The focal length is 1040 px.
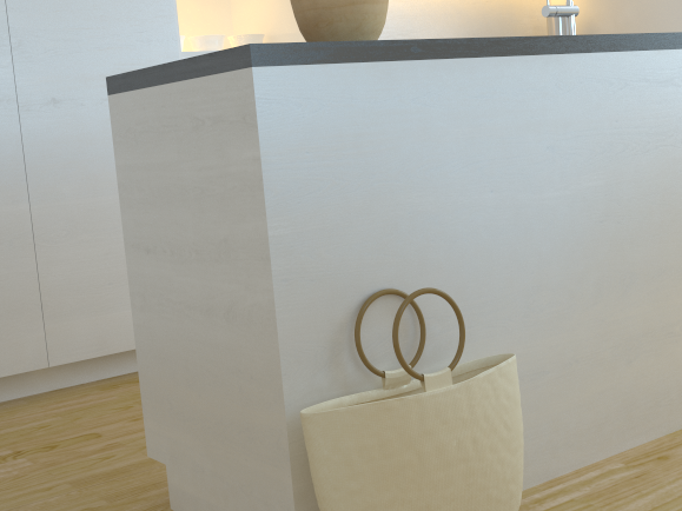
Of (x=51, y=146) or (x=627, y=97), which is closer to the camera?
(x=627, y=97)

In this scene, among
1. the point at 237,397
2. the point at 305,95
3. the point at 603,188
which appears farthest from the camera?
the point at 603,188

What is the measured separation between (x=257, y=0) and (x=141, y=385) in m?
2.38

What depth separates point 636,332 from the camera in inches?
95.2

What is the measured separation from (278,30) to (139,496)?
233 centimetres

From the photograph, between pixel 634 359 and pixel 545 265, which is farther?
pixel 634 359

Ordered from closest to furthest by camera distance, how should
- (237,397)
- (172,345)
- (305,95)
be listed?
(305,95), (237,397), (172,345)

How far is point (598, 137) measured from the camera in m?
2.31

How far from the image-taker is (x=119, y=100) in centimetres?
222

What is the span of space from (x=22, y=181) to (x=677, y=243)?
2045 mm

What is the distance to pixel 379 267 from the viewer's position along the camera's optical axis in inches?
77.2

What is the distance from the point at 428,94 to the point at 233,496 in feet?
2.85

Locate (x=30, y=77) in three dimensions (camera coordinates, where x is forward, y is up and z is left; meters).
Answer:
(3.37, 0.58, 1.01)

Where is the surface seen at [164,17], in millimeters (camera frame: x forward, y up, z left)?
(3641, 837, 620)

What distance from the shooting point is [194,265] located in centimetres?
204

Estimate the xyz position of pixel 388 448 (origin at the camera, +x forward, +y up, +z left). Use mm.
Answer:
(1809, -333, -81)

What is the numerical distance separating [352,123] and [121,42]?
1.88 metres

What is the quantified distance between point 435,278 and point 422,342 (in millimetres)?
131

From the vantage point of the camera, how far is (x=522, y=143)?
7.13 feet

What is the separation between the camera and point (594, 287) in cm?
232

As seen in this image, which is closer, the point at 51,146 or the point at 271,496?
the point at 271,496

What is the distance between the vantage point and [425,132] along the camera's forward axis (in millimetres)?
2014

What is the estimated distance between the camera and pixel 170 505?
2315 millimetres
